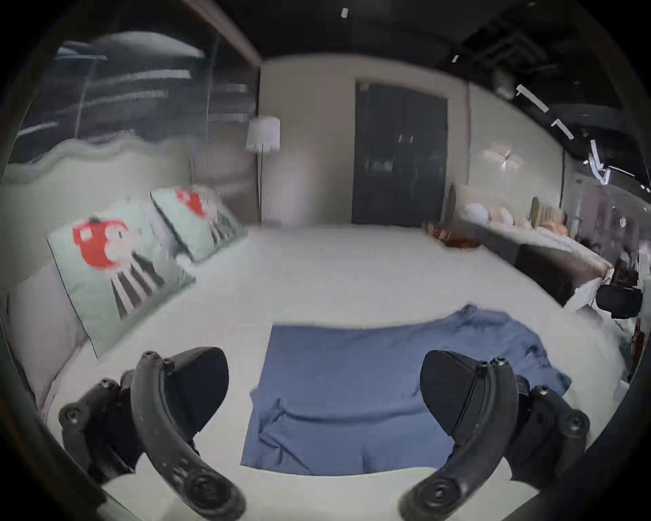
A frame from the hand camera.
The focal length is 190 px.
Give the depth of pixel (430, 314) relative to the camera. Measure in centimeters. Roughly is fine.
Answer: 43 centimeters.
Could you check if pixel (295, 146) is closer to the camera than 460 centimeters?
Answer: Yes.
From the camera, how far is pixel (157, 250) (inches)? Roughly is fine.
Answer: 18 inches.
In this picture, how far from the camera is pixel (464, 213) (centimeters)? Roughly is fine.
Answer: 234 centimeters.
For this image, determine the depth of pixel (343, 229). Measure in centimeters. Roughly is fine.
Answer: 116 centimeters.
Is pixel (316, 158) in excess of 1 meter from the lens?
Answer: Yes.
